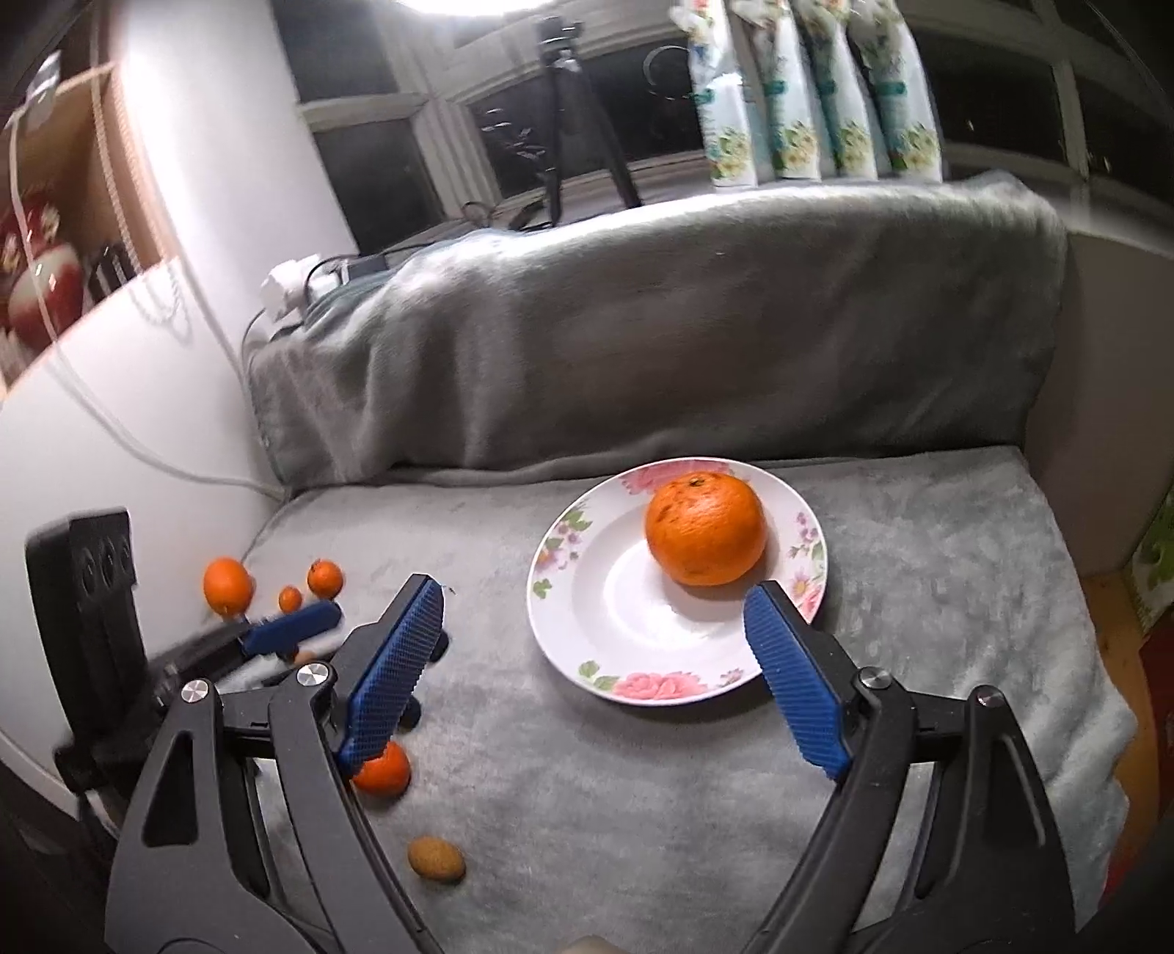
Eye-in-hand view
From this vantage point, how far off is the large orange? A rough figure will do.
232 millimeters

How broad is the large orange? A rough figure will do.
74 millimeters

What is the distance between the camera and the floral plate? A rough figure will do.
268 millimeters

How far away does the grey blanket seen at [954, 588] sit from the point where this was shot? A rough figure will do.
195 millimeters

